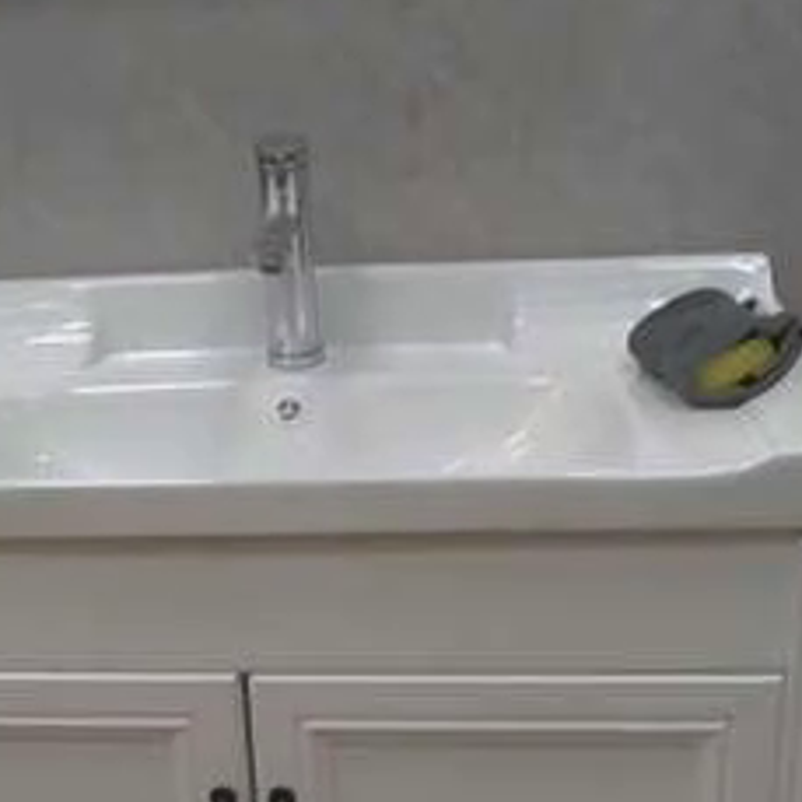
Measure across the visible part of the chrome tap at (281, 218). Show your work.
True span: about 19.1 cm
Edge pixels: (274, 137), (295, 367)
Span in pixels = sqrt((295 - 274)^2 + (367 - 137)^2) = 231 px
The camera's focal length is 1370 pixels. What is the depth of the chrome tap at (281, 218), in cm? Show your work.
Depth = focal length * true span / span in pixels = 1370 * 19.1 / 231 = 113.3 cm
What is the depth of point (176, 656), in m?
0.856
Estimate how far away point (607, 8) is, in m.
1.120
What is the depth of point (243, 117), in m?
1.174
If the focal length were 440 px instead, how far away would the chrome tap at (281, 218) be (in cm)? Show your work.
Depth = focal length * true span / span in pixels = 440 * 19.1 / 231 = 36.4 cm
